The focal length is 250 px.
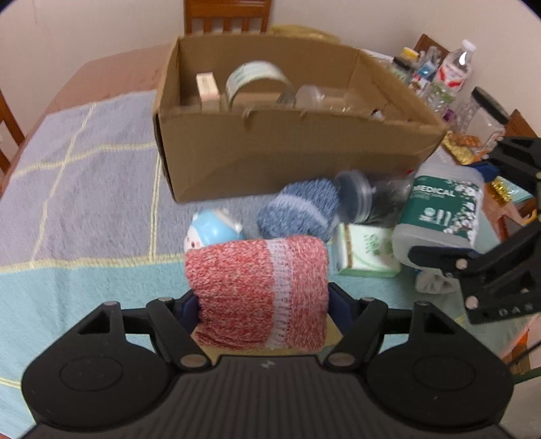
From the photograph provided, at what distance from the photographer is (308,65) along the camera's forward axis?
0.34 metres

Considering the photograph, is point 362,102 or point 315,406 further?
point 362,102

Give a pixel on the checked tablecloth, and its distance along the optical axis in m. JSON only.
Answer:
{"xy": [77, 175], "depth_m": 0.239}

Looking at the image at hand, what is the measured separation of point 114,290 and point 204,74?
1.031 feet

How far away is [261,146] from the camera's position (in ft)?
0.63

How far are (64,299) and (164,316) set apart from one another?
17.4 cm

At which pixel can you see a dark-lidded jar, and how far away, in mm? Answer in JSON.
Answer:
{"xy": [354, 202], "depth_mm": 222}

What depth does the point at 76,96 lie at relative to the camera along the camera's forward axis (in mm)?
342

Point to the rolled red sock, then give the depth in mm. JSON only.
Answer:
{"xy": [260, 290], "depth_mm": 125}

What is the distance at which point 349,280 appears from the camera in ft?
0.73

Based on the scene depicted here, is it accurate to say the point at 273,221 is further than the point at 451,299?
No

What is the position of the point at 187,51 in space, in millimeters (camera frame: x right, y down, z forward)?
(-113, -246, 277)

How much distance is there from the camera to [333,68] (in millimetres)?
346

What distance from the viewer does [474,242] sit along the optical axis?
0.12m

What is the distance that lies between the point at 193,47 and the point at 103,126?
0.17 m

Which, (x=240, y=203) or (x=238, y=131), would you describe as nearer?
(x=238, y=131)

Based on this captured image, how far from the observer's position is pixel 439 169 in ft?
0.53

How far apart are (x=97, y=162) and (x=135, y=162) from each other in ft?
0.19

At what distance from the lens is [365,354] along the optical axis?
61mm

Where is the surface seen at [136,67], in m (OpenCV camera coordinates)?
(-0.288, -0.350, 0.414)
